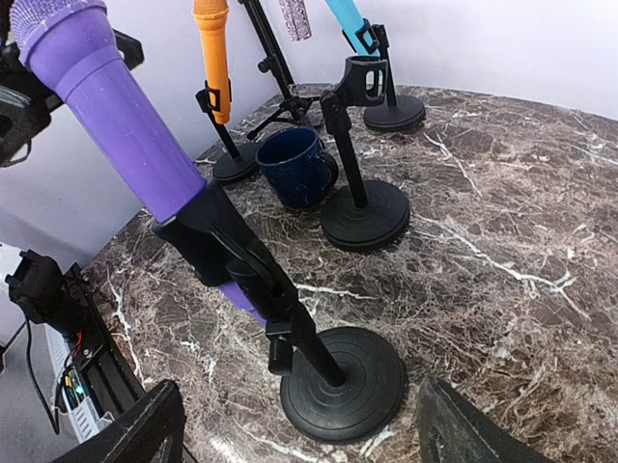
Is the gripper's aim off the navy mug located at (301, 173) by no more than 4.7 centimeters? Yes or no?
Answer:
Yes.
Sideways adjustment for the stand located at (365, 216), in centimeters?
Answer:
7.4 centimeters right.
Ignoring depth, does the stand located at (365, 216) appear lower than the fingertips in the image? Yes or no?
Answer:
No.
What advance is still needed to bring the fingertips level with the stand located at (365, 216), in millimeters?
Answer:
About 288 millimeters.
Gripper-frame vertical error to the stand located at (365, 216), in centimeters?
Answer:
6.0 centimeters down.
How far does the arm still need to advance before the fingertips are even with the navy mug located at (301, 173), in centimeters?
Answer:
About 34.2 centimeters.
